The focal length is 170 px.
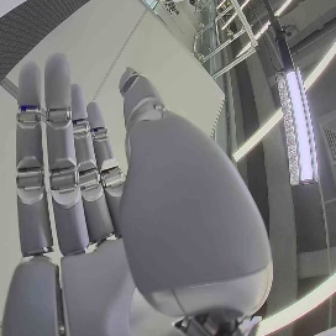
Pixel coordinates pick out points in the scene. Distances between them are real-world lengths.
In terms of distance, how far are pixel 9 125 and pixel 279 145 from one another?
2705 mm

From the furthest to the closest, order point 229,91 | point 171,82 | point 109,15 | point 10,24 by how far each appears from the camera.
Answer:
1. point 229,91
2. point 171,82
3. point 109,15
4. point 10,24

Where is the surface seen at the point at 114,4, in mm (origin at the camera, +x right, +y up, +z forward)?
(-335, 853, 823)

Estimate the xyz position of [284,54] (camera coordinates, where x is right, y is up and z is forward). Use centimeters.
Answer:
(51.3, 35.7, 54.7)

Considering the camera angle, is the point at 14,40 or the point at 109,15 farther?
the point at 109,15

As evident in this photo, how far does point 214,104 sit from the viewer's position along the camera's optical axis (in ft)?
4.668

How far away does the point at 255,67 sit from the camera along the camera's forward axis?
2519 millimetres

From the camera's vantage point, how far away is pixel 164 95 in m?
1.117

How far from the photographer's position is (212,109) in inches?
56.10

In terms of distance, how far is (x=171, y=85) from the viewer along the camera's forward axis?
1.150 m

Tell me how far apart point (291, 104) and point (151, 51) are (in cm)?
89.3

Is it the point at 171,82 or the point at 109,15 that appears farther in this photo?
the point at 171,82

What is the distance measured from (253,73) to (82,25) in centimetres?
278.6

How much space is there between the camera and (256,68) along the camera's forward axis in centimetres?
250.0

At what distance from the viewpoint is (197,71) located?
125.5 cm

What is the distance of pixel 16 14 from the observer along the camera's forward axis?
12.2cm

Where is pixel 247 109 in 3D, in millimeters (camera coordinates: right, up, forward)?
(1352, 740, 2556)

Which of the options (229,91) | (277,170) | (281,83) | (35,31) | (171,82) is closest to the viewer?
(35,31)

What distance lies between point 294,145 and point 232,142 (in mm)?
2053

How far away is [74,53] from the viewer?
0.773 meters

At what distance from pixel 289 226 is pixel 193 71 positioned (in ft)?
5.782

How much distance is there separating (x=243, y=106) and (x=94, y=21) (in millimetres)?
2540

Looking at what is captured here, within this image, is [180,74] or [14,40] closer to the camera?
[14,40]
